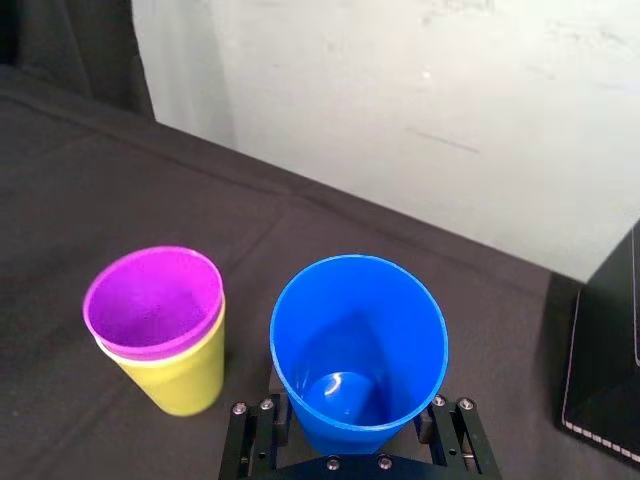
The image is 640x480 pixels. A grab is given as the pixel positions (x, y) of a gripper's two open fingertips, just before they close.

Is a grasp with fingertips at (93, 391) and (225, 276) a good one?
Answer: Yes

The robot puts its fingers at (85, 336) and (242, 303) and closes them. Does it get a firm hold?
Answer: Yes

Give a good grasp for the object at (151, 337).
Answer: [[80, 361], [242, 297]]

